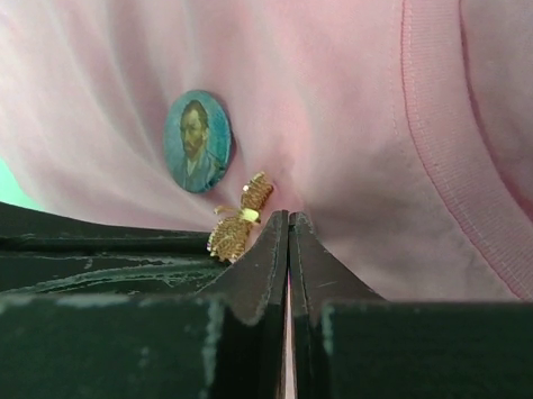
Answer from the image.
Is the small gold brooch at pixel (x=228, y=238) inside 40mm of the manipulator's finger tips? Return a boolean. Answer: true
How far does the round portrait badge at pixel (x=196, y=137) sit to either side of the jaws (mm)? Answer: 40mm to the left
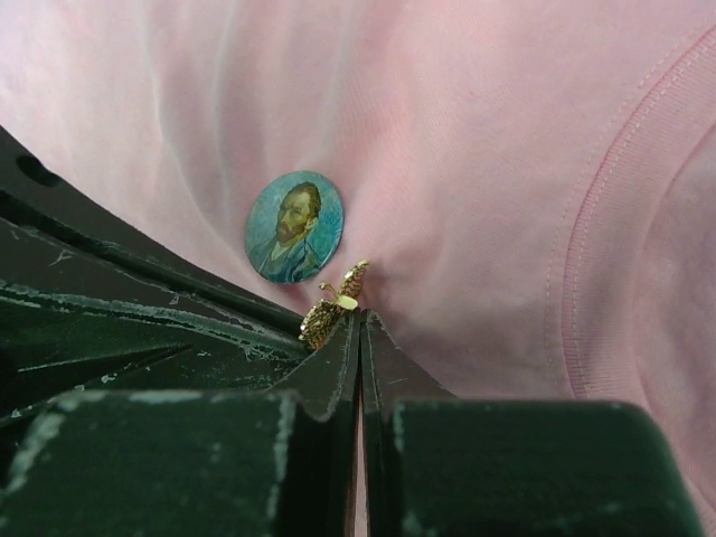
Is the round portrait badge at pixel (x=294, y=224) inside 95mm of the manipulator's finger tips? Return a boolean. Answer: true
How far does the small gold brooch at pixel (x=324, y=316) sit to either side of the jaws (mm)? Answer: 11mm to the left
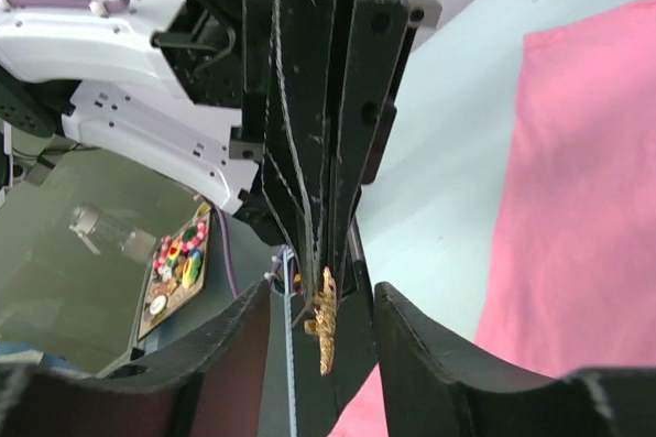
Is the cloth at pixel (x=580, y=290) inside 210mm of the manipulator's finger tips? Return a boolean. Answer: false
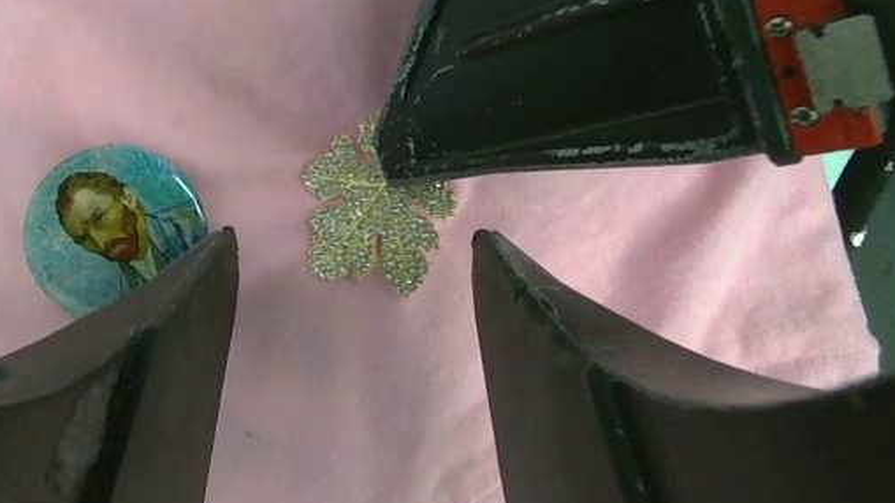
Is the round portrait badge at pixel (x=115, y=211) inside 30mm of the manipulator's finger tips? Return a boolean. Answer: false
